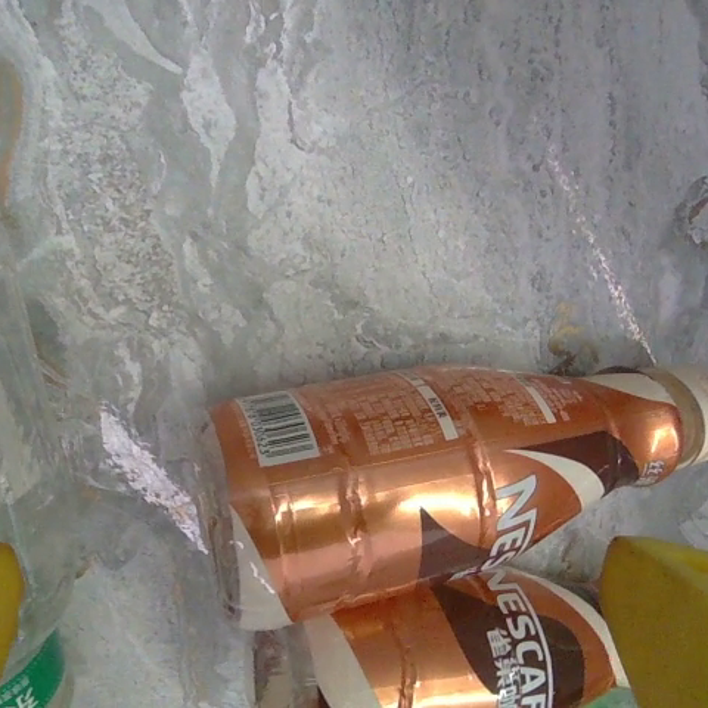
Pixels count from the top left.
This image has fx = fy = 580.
I need the width of the white barcode label near (283, 438).
1.3 centimetres

